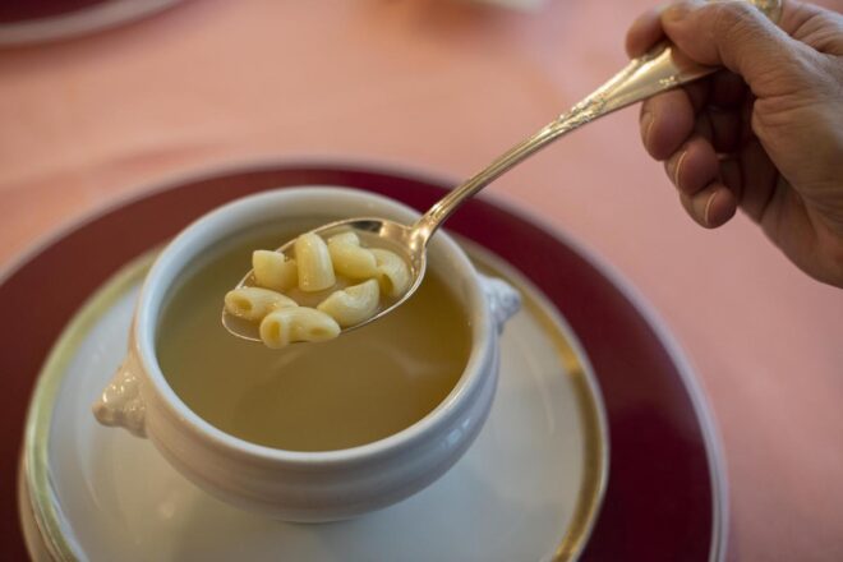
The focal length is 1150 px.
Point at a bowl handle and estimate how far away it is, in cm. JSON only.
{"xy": [123, 399], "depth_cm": 35.0}
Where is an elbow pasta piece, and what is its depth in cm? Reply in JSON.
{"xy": [296, 326], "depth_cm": 37.7}
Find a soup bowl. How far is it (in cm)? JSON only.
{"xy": [281, 466], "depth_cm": 32.6}
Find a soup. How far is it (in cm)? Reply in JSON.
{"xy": [309, 373], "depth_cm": 40.4}
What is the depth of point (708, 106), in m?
0.496
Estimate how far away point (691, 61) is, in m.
0.441
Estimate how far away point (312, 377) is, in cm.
40.3
